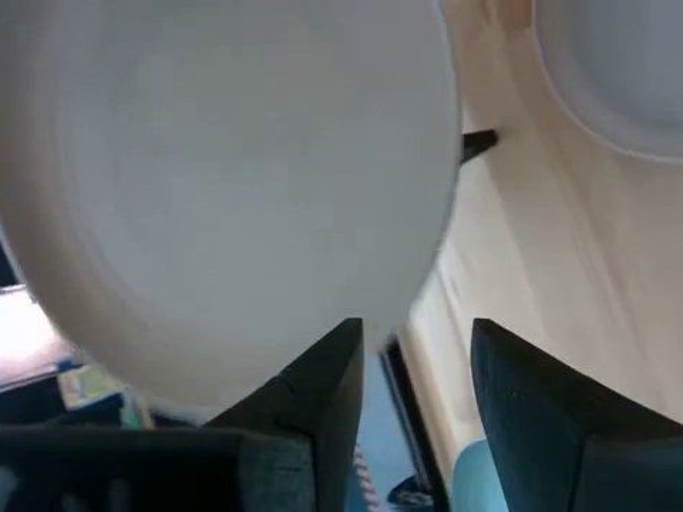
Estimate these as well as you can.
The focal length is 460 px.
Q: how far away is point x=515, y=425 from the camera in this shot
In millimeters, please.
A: 77
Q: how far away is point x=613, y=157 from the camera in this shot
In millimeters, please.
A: 270
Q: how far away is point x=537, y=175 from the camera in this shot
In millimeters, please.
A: 317
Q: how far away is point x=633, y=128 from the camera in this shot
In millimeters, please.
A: 257
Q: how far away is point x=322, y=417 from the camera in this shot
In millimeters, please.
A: 63
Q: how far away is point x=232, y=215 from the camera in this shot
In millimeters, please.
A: 204
